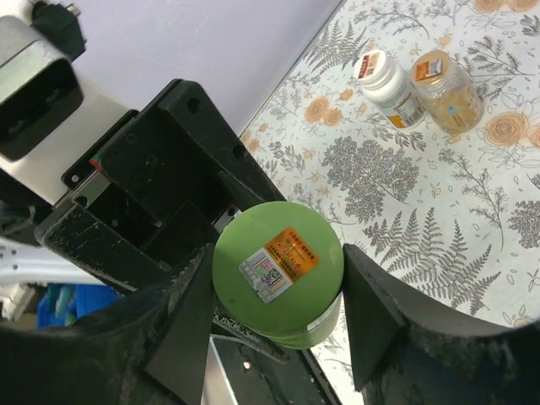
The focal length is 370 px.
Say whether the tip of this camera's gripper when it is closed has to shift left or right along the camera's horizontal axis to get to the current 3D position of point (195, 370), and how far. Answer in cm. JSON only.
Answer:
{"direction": "left", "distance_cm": 2.6}

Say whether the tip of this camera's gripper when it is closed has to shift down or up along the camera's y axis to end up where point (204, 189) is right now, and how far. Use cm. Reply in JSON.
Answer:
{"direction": "up", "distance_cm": 2.7}

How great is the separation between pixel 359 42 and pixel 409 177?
258mm

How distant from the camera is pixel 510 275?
0.330 metres

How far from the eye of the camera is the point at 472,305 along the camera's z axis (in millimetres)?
343

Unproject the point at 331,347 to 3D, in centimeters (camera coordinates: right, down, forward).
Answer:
(7.3, 17.3, 43.0)

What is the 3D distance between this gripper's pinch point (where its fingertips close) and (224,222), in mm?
93

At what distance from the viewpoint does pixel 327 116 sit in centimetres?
56.2

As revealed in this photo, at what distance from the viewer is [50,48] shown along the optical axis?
0.131m

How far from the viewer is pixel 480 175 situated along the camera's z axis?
377 mm

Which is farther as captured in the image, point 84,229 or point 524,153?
point 524,153

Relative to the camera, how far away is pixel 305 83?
24.47 inches

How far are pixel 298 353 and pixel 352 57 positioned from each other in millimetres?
441

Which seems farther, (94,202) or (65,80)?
(94,202)

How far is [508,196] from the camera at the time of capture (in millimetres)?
353

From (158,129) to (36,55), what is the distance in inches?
2.41

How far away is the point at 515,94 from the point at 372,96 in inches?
5.89

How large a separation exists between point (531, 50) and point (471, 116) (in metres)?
0.099

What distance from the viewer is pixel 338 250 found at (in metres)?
0.130

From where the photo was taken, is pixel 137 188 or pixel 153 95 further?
pixel 153 95

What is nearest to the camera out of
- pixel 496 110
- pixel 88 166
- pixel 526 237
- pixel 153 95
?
pixel 88 166

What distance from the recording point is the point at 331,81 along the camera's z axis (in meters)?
0.582

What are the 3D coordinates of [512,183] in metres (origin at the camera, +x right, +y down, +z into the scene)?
(0.241, -0.019, 0.353)

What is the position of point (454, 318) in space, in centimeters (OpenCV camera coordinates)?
(3.8, 2.4, 7.3)

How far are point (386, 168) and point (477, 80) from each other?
14.3 cm

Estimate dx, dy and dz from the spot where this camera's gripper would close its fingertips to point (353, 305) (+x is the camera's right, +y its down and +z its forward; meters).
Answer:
(0.024, 0.014, -0.028)

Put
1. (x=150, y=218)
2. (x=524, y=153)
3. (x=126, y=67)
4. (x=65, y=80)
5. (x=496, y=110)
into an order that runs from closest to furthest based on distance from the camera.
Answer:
(x=65, y=80), (x=150, y=218), (x=524, y=153), (x=496, y=110), (x=126, y=67)
